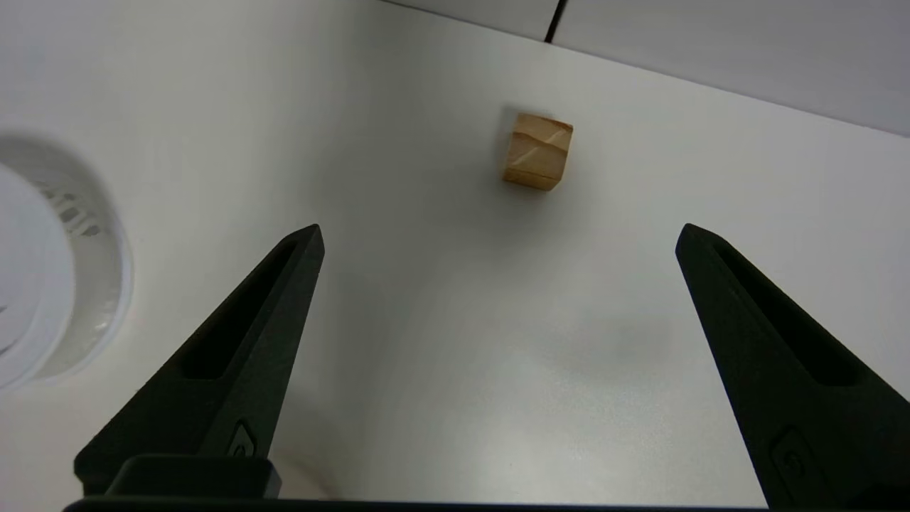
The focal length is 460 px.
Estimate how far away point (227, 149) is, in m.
0.236
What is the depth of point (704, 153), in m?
0.241
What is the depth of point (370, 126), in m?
0.239
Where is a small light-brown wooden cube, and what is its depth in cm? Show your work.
Pixel: (542, 136)
Opposite edges: (510, 145), (566, 159)
Size in pixels = √((566 − 510)² + (159 − 145)²) = 58 px
Physical size ≈ 2.7 cm
Distance = focal length × physical size ÷ size in pixels = 460 × 2.7 ÷ 58 = 21.4 cm
